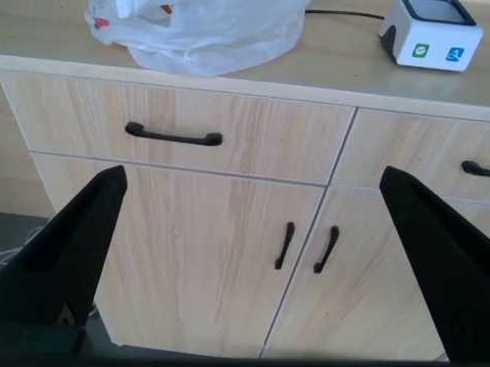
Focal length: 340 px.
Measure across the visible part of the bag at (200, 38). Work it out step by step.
Actual size ≈ 25.5 cm
Opposite edges: (96, 38), (297, 38)
Size in pixels = 297 - 96 = 201 px
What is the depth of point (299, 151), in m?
0.466
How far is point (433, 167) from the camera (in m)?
0.468
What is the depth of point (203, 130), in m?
0.456
